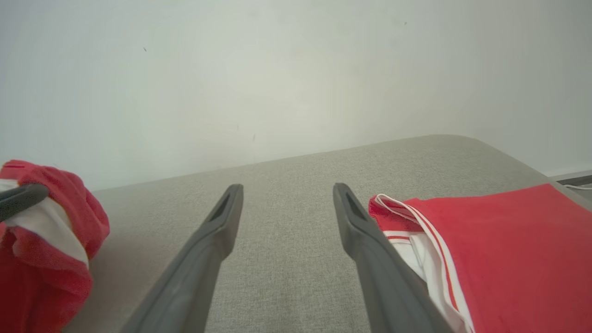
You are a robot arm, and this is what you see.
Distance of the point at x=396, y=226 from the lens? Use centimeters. 21.6 centimeters.
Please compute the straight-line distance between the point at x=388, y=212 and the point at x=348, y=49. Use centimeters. 38.4 centimeters.
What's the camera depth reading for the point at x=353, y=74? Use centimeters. 49.8 centimeters.
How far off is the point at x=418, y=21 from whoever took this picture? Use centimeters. 45.3 centimeters.
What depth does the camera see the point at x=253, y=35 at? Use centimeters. 46.2 centimeters.
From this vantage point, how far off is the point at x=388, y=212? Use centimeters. 22.6 centimeters.
